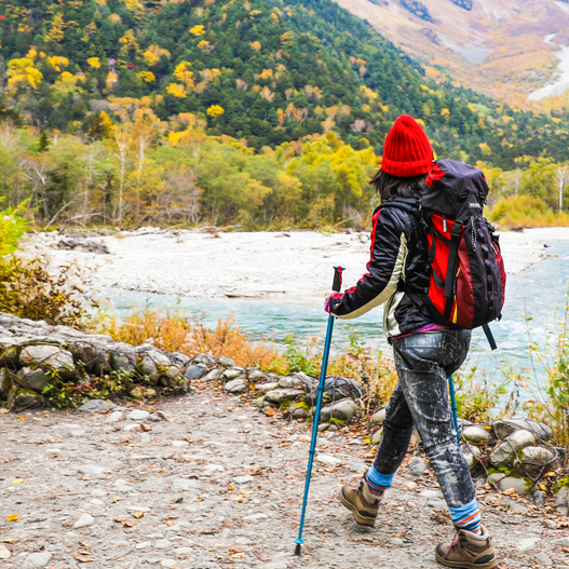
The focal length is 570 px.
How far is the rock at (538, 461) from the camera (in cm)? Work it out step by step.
Edge pixels: (513, 464), (558, 464)
Physical span ≈ 32.1 cm
Span in the image = 558 - 513 = 45 px
Depth = focal length · physical span / span in the image = 570 · 32.1 / 45 = 406.6 cm
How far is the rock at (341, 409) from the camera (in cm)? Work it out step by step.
Edge pixels: (321, 411), (358, 408)
Physical span ≈ 35.3 cm
Span in the image = √((358 - 321)² + (411 - 408)²) = 37 px
Depth = focal length · physical span / span in the image = 570 · 35.3 / 37 = 543.8 cm
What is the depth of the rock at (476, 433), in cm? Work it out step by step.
Edge pixels: (461, 435), (492, 433)
Physical span ≈ 23.6 cm
Span in the image = √((492 - 461)² + (435 - 433)²) = 31 px
Depth = focal length · physical span / span in the image = 570 · 23.6 / 31 = 433.9 cm
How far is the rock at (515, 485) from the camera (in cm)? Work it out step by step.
Edge pixels: (497, 482), (528, 487)
Physical span ≈ 22.1 cm
Span in the image = √((528 - 497)² + (487 - 482)²) = 31 px
Depth = focal length · physical span / span in the image = 570 · 22.1 / 31 = 406.4 cm
